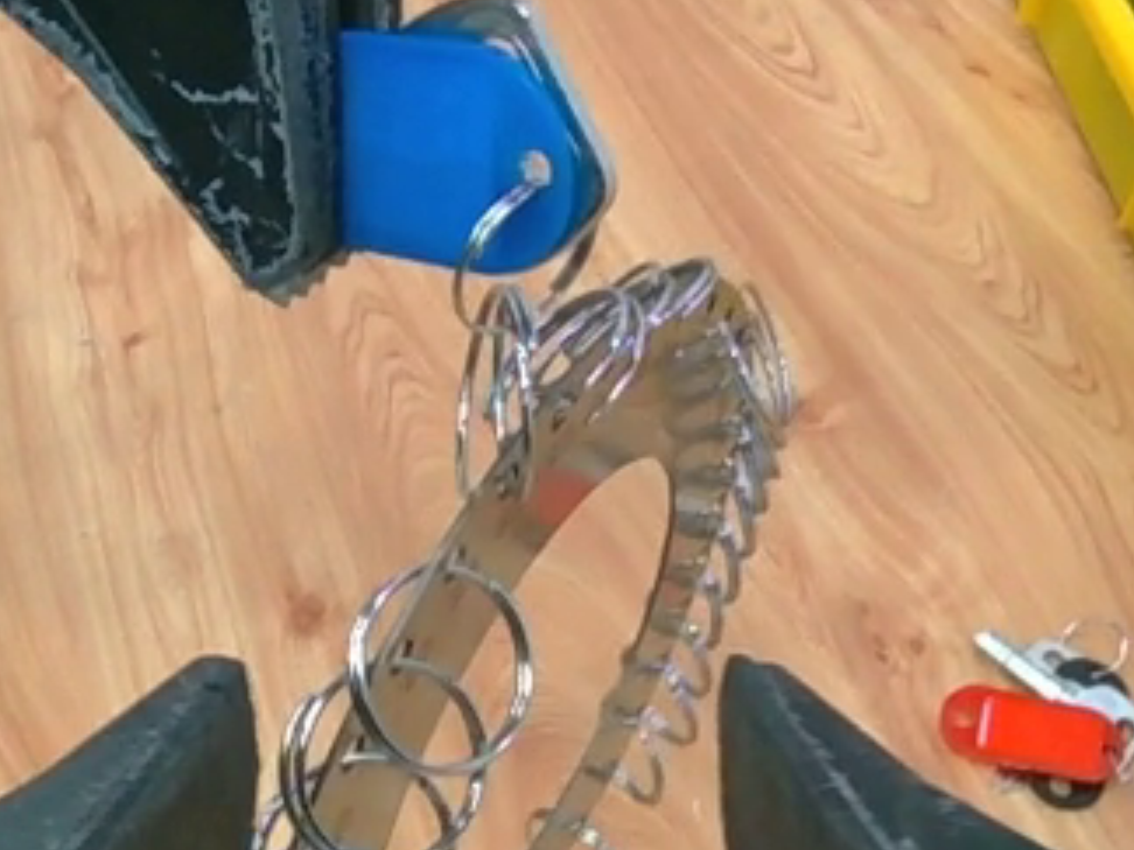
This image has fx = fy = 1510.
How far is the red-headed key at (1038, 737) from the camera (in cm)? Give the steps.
Physical span ~ 4.7 cm
Opposite edges: (944, 714), (1120, 758)
Apparent span = sqrt((1120 - 944)**2 + (758 - 714)**2) = 181 px
Distance = focal length * physical span / apparent span = 1510 * 4.7 / 181 = 39.2 cm
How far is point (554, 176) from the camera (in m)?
0.135
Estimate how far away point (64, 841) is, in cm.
9.6
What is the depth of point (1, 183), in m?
0.564
